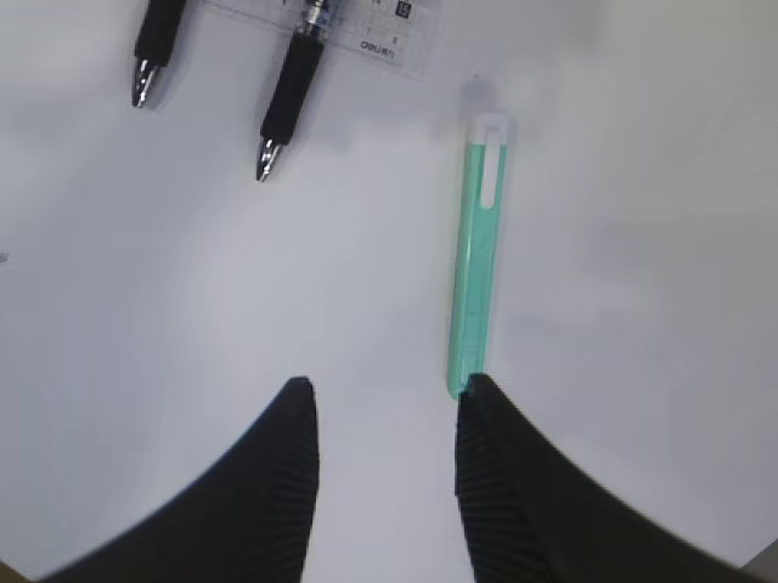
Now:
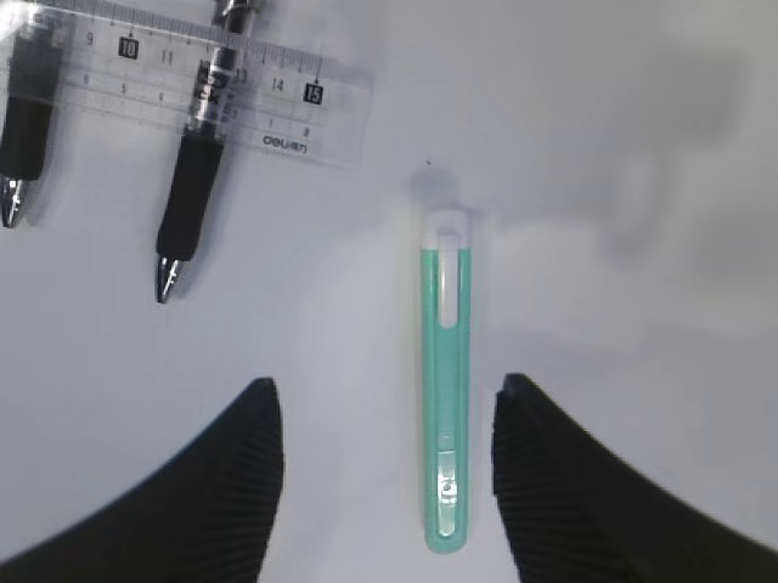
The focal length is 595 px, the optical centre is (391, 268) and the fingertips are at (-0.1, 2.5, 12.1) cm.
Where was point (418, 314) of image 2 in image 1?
[458, 204]
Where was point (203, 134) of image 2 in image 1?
[312, 35]
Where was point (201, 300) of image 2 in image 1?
[292, 181]
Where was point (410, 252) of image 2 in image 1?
[456, 153]
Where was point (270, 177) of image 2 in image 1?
[357, 82]
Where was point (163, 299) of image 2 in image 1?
[261, 178]
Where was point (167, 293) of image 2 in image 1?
[266, 173]
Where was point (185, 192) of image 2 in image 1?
[289, 83]
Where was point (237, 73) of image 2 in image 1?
out of view
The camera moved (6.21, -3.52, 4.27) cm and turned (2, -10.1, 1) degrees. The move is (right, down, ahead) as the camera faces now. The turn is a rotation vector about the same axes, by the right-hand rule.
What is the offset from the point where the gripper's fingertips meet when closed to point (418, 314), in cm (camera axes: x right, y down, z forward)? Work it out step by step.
Same point in image 1: (458, 204)
Lens distortion: small
Without the rotation = (458, 204) rotated by (-2, 10.1, -1) degrees = (566, 221)
Shift in x = 566 − 418 = 148 px
Pixels from centre = 566 − 391 = 175 px
Depth = (focal length × move right − pixels from centre × move ahead) / shift = (595 × 6.21 − 175 × 4.27) / 148 = (3694.95 − 747.25) / 148 = 2947.7 / 148 = 19.9 cm
Right of the camera = (x − centre x) × depth / focal length = (418 − 391) × 19.9 / 595 = 0.9 cm
Down from the camera = (y − centre y) × depth / focal length = (314 − 268) × 19.9 / 595 = 1.5 cm
From the fingertips = (right, down, depth) − fingertips = (0.9, 1.5, 19.9) − (-0.1, 2.5, 12.1) = (1.0, -1.0, 7.8) cm
Between the fingers? no
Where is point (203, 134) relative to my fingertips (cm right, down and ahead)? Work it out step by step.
Same point in image 1: (312, 35)
Lens distortion: small
Without the rotation = (312, 35) rotated by (-2, 10.1, -1) degrees = (414, 61)
Shift in x = 414 − 203 = 211 px
Pixels from centre = 414 − 391 = 23 px
Depth = (focal length × move right − pixels from centre × move ahead) / shift = (595 × 6.21 − 23 × 4.27) / 211 = (3694.95 − 98.21) / 211 = 3596.74 / 211 = 17.0 cm
Right of the camera = (x − centre x) × depth / focal length = (203 − 391) × 17.0 / 595 = -5.4 cm
Down from the camera = (y − centre y) × depth / focal length = (134 − 268) × 17.0 / 595 = -3.8 cm
From the fingertips = (right, down, depth) − fingertips = (-5.4, -3.8, 17.0) − (-0.1, 2.5, 12.1) = (-5.3, -6.3, 4.9) cm
Between the fingers? no
